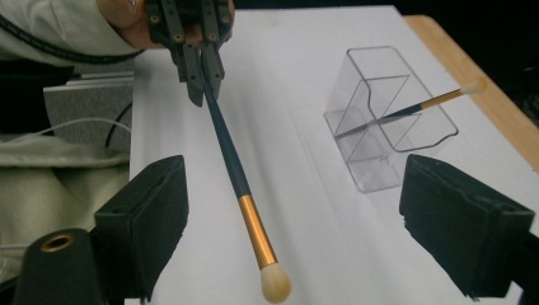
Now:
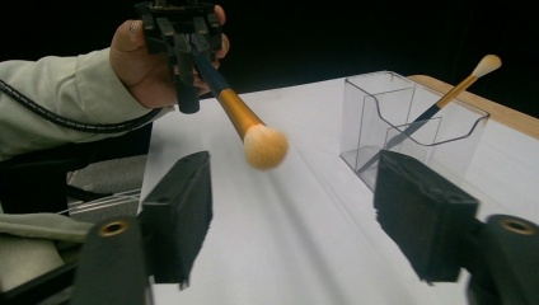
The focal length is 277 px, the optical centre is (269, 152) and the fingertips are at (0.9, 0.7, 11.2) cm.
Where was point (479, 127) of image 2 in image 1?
[445, 142]
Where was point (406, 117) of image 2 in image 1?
[388, 103]
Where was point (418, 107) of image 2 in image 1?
[403, 98]
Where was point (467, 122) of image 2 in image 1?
[438, 131]
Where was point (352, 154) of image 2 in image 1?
[336, 116]
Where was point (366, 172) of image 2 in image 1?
[345, 139]
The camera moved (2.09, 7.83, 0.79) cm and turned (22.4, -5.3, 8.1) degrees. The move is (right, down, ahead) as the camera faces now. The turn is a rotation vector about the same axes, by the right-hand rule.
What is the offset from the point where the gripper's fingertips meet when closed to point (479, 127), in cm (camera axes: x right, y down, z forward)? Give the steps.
Same point in image 1: (445, 142)
Lens distortion: small
Without the rotation = (445, 142) rotated by (-22.4, 5.3, -8.1) degrees = (498, 227)
Shift in y = 227 - 127 = 100 px
Pixels from centre = 227 - 152 = 75 px
Depth = (focal length * move down - pixels from centre * move ahead) / shift = (277 * 7.83 - 75 * 0.79) / 100 = (2168.91 - 59.25) / 100 = 2109.66 / 100 = 21.1 cm
Right of the camera ~ 16.2 cm
Down from the camera ~ -1.9 cm
Offset = (right, down, depth) - fingertips = (16.2, -1.9, 21.1) - (0.9, 0.7, 11.2) = (15.3, -2.6, 9.9) cm
Would closing now pinch that exact spot? no
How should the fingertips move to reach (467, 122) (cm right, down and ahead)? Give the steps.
Same point in image 1: (438, 131)
Lens distortion: small
Without the rotation = (438, 131) rotated by (-22.4, 5.3, -8.1) degrees = (485, 215)
Shift in y = 215 - 122 = 93 px
Pixels from centre = 215 - 152 = 63 px
Depth = (focal length * move down - pixels from centre * move ahead) / shift = (277 * 7.83 - 63 * 0.79) / 93 = (2168.91 - 49.77) / 93 = 2119.14 / 93 = 22.8 cm
Right of the camera ~ 16.5 cm
Down from the camera ~ -2.5 cm
Offset = (right, down, depth) - fingertips = (16.5, -2.5, 22.8) - (0.9, 0.7, 11.2) = (15.6, -3.2, 11.6) cm
Would closing now pinch that exact spot? no
